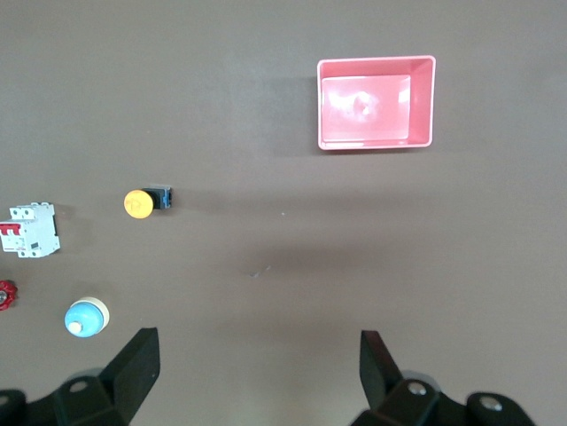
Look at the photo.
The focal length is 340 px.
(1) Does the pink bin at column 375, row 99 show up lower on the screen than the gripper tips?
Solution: no
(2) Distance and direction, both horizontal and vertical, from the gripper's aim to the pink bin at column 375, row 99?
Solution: 14.3 centimeters right; 18.5 centimeters up
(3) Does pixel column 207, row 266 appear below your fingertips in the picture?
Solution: no
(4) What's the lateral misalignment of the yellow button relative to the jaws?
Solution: 18.3 centimeters left
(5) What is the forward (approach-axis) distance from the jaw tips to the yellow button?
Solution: about 30.2 centimeters
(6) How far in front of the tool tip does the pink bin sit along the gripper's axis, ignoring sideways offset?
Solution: about 35.1 centimeters
